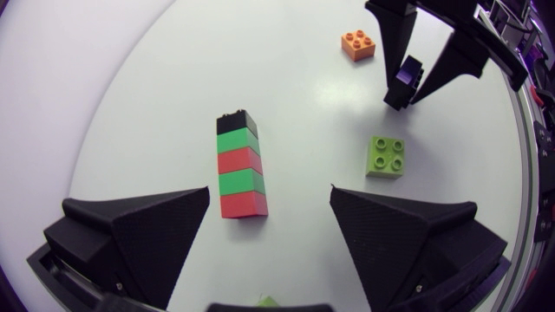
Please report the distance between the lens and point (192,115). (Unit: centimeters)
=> 24.4 centimeters
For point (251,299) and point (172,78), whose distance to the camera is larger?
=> point (172,78)
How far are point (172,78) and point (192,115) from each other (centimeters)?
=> 10.7 centimeters
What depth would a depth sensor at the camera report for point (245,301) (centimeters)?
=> 14.3 centimeters
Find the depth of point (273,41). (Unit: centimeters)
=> 25.5 centimeters
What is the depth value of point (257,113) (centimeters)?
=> 21.5 centimeters
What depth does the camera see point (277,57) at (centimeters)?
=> 24.0 centimeters
